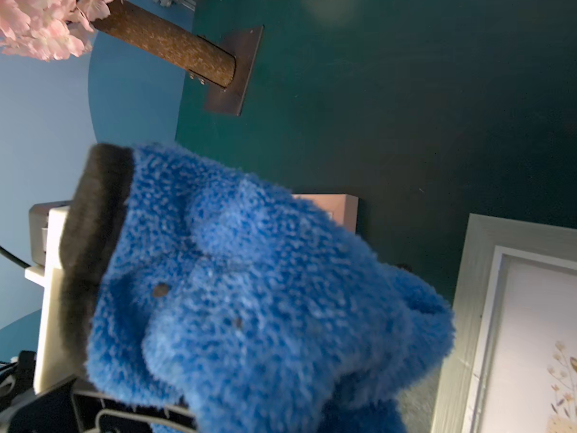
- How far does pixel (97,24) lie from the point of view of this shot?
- About 394 millimetres
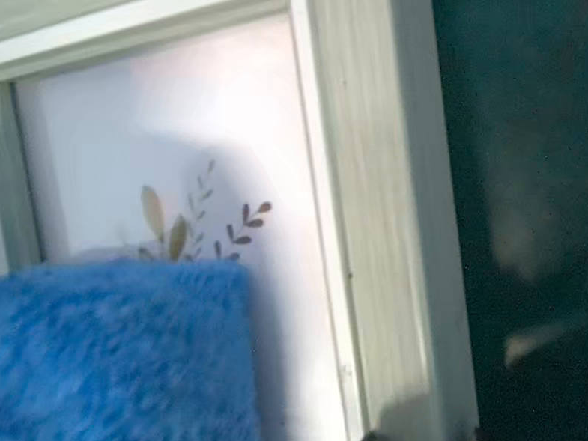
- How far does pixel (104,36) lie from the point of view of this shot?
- About 114 millimetres
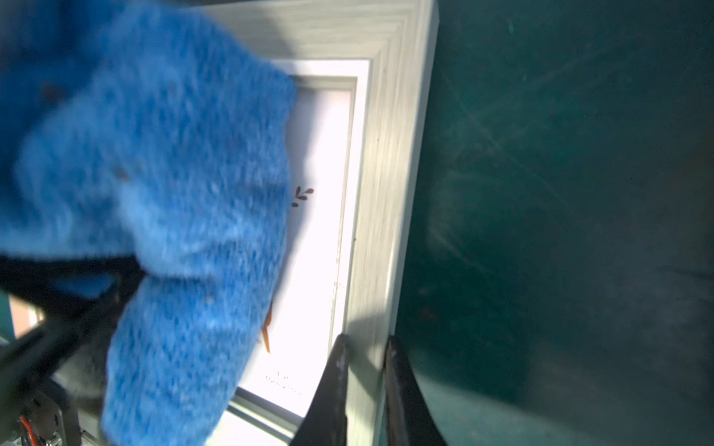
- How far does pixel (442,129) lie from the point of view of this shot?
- About 87 millimetres
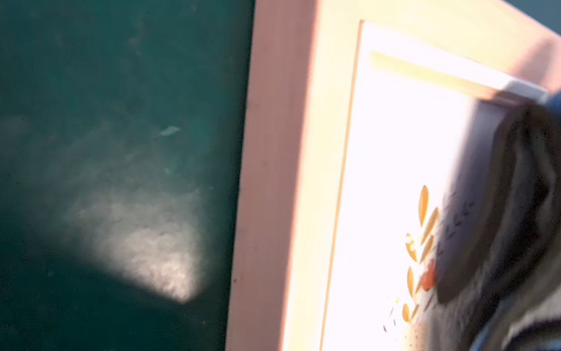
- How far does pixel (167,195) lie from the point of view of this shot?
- About 86 millimetres
